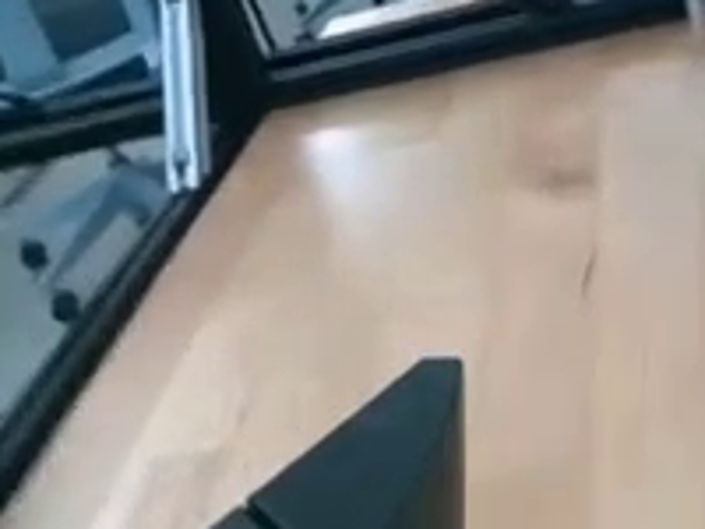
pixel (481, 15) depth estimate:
75.6 cm
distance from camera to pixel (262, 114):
79.3 cm
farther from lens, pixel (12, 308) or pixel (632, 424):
pixel (12, 308)
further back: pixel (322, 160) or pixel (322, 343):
pixel (322, 160)
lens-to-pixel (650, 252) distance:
47.0 cm
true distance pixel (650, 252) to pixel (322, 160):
25.9 cm
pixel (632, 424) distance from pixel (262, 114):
46.7 cm
